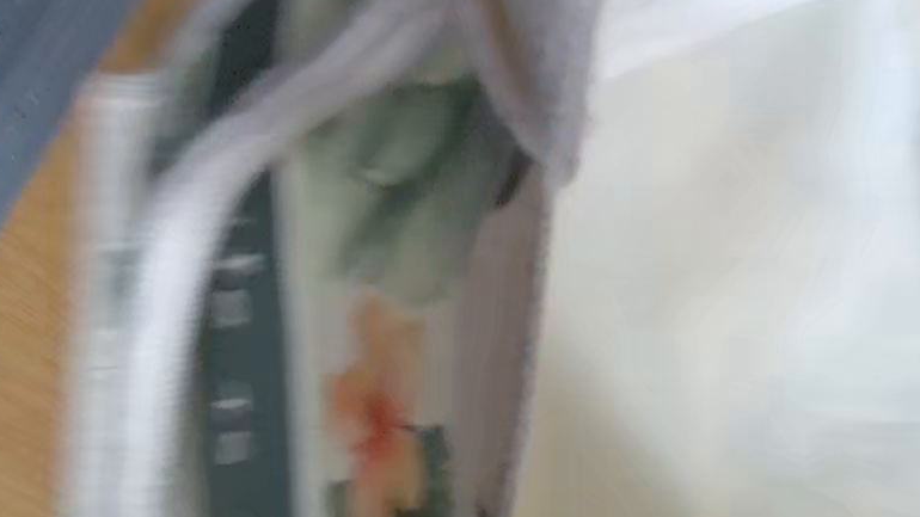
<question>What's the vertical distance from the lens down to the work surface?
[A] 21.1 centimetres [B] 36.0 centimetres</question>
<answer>[B]</answer>
